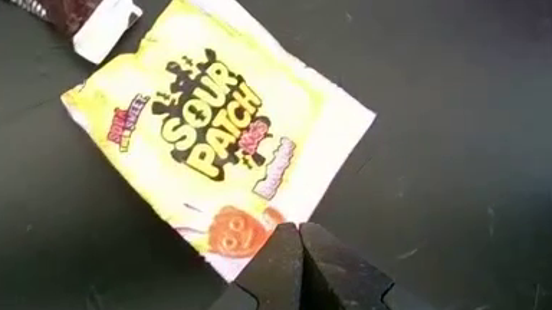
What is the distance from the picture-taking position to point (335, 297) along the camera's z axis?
0.069m

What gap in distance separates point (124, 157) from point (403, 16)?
12.5cm

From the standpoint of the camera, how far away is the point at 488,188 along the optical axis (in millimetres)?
204

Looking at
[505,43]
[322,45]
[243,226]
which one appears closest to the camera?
[243,226]

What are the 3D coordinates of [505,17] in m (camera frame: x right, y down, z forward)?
(0.099, -0.059, 0.210)

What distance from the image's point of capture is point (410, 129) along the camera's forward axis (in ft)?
0.630

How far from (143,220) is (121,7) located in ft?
0.229

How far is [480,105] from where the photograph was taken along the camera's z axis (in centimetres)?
20.4

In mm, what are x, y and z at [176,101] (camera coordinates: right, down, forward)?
(-31, -17, 143)

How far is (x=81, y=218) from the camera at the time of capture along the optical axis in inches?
5.85

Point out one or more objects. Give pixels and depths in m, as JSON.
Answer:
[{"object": "yellow Sour Patch candy packet", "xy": [212, 118], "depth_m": 0.146}]

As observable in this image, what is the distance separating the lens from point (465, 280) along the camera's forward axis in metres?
0.198

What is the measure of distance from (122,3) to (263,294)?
0.112 meters

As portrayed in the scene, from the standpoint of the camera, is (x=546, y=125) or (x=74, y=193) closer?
(x=74, y=193)

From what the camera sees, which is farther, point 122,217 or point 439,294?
point 439,294

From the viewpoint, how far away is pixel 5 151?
0.141 metres

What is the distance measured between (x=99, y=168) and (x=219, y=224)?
4.5 centimetres

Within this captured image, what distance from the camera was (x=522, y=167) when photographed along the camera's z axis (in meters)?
0.210
